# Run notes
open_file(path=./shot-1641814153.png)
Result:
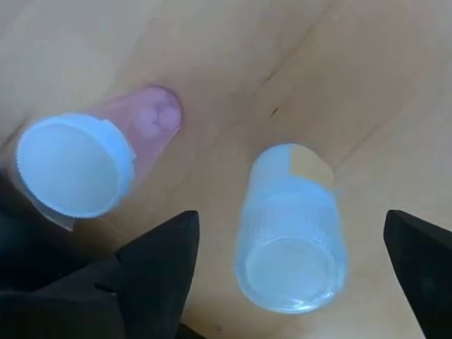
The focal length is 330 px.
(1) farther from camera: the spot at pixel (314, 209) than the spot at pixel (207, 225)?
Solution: No
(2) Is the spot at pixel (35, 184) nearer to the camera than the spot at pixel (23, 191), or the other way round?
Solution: The spot at pixel (35, 184)
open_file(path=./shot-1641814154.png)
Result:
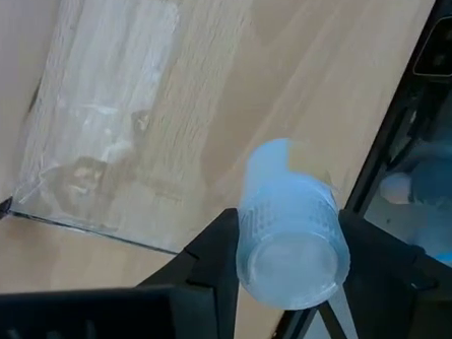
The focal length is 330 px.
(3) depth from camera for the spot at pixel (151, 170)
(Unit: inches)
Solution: 8.1 inches
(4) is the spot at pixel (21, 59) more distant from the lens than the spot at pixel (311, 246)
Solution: Yes
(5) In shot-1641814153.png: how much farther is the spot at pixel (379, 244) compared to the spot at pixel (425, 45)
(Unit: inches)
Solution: 1.5 inches
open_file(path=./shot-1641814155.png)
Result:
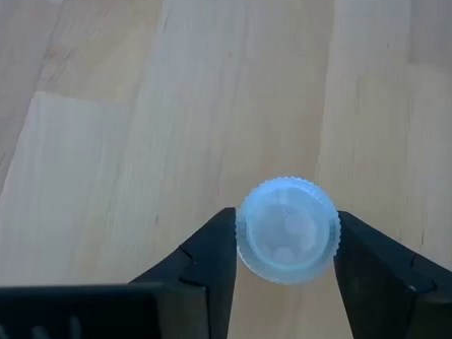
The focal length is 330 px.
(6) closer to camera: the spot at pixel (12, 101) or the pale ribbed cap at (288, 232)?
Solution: The pale ribbed cap at (288, 232)
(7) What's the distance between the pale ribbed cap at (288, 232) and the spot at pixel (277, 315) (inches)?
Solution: 2.7 inches
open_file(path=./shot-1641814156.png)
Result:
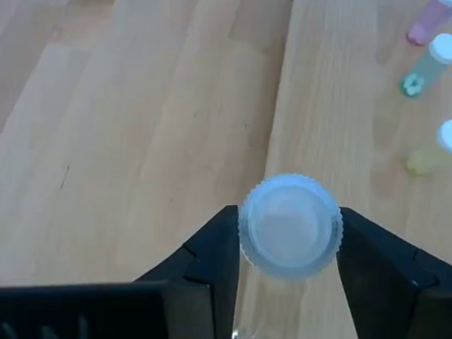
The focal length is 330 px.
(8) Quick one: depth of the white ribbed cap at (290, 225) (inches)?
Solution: 3.8 inches
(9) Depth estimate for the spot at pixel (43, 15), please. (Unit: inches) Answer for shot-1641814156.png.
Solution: 15.2 inches
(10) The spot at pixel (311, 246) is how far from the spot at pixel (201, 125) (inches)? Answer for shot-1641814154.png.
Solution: 5.2 inches
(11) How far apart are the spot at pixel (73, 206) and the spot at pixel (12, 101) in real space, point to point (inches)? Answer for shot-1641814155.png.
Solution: 2.3 inches
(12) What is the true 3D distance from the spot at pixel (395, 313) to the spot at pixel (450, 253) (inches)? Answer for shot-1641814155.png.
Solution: 4.8 inches
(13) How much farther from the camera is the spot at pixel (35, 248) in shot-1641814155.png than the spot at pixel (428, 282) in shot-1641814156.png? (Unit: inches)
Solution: 3.7 inches
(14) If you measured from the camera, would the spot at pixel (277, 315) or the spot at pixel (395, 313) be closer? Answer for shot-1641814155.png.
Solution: The spot at pixel (395, 313)
